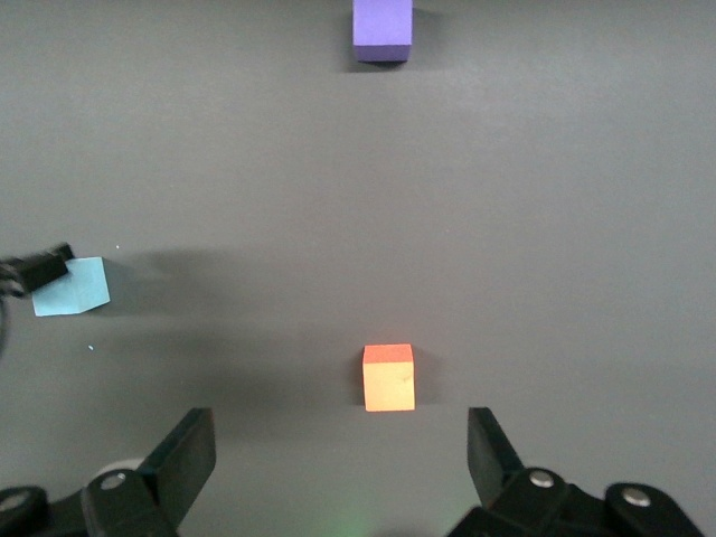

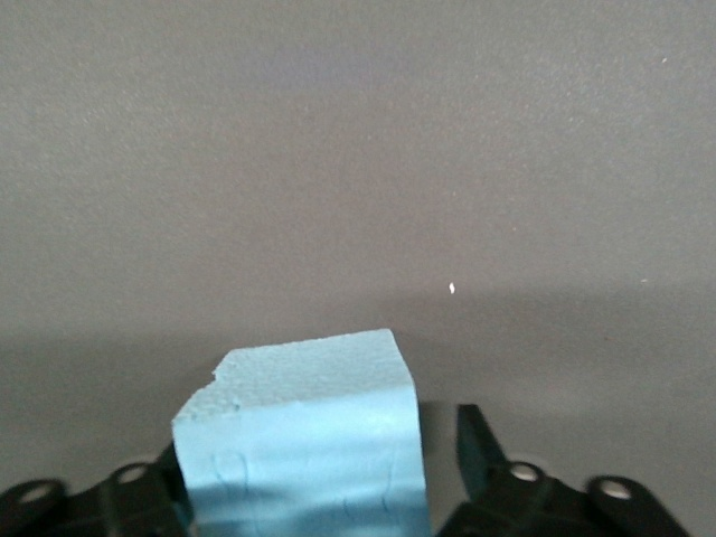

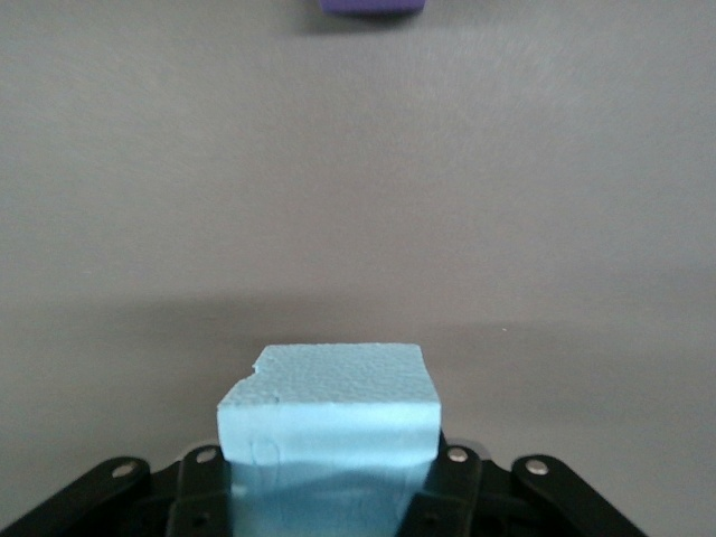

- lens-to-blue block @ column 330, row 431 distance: 0.115 metres
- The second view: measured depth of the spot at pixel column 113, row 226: 0.152 metres
